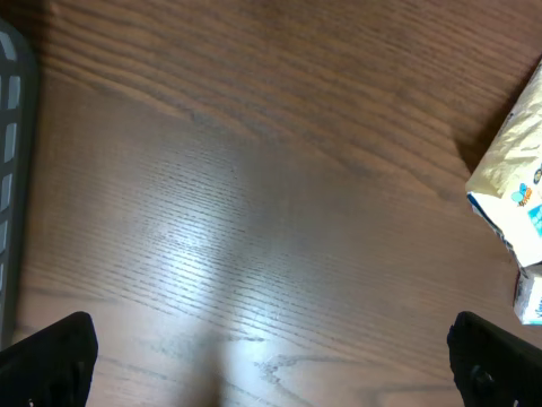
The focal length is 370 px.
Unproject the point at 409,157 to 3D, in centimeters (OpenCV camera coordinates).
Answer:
(11.6, -3.8, 30.9)

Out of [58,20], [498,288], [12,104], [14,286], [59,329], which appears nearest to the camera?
[59,329]

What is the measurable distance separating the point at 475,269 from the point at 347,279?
122mm

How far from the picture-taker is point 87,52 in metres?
0.28

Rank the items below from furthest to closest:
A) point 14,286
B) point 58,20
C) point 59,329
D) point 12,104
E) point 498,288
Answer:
point 498,288
point 14,286
point 58,20
point 12,104
point 59,329

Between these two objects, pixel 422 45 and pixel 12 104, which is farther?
pixel 422 45

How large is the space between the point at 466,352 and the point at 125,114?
0.923ft

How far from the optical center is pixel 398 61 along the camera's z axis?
0.29 meters

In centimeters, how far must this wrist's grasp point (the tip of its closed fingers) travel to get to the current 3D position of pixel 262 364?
29.9

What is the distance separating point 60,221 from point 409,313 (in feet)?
1.09

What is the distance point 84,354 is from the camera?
0.09 m

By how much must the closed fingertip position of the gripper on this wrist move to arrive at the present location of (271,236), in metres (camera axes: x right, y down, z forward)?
(0.002, -0.004, 0.231)

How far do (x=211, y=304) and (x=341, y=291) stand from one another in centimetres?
12.3

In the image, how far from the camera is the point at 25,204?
307 mm

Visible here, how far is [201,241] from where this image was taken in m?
0.33

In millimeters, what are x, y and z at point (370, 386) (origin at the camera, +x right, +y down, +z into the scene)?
(104, 190, 379)

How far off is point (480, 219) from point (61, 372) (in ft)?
1.12

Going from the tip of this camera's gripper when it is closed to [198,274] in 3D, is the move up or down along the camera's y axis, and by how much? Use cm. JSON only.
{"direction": "down", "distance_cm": 3.0}

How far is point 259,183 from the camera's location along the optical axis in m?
0.31

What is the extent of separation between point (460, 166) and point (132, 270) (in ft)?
0.99

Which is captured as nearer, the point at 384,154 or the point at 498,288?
the point at 384,154

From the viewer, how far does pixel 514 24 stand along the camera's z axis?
28.0cm

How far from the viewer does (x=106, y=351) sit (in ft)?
1.16

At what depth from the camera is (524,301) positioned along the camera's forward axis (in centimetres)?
33.8

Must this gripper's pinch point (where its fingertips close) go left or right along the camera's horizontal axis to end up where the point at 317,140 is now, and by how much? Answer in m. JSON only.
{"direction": "right", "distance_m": 0.040}

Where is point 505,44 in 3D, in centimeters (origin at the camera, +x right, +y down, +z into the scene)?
(18.3, -12.4, 28.5)
